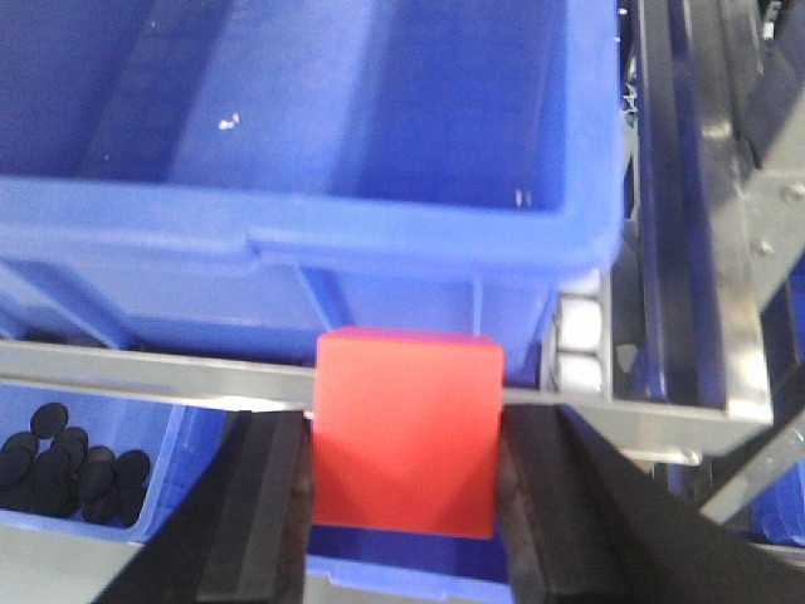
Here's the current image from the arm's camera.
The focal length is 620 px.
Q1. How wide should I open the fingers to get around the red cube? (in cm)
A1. Just about 3.3 cm.

